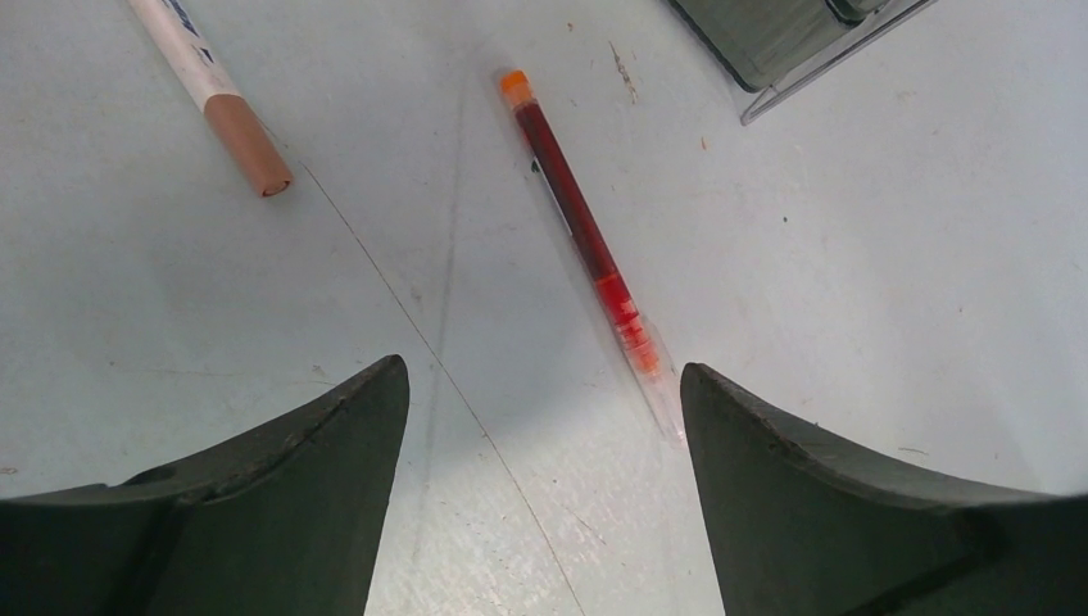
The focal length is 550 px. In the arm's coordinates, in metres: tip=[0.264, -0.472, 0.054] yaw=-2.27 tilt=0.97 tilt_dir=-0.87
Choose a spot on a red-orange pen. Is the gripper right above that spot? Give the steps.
Red-orange pen: at (644, 349)
Where the gripper would land: (513, 369)
Offset right in the picture ~ 0.043 m
Offset up in the picture ~ 0.006 m
Picture right, in the arm's axes = (cos(yaw), sin(yaw)) = (cos(-2.27), sin(-2.27)) = (-0.644, -0.765)
Picture up, in the arm's axes = (-sin(yaw), cos(yaw)) = (0.765, -0.644)
Move = offset right * picture right + offset up * picture up = 0.043 * (-0.644, -0.765) + 0.006 * (0.765, -0.644) = (-0.023, -0.037) m
New position = tip + move = (0.264, -0.472) + (-0.023, -0.037) = (0.241, -0.509) m
Distance to move = sqrt((-0.023)**2 + (-0.037)**2) = 0.044 m
Lined up (within 0.02 m)? 0.044 >= 0.02, so no
